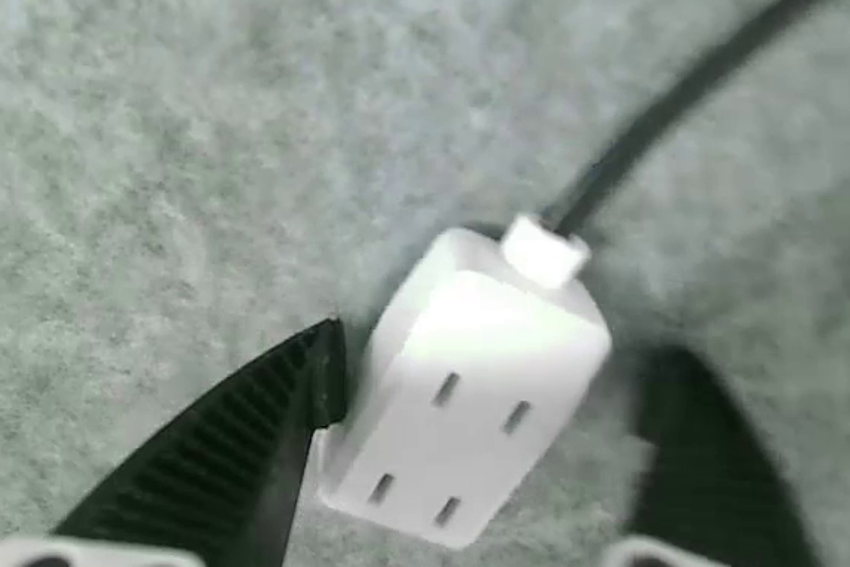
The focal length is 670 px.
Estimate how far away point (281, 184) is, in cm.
11.0
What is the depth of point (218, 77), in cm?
10.2
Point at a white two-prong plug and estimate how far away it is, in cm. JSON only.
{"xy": [488, 346], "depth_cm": 9.3}
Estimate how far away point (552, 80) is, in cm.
9.5
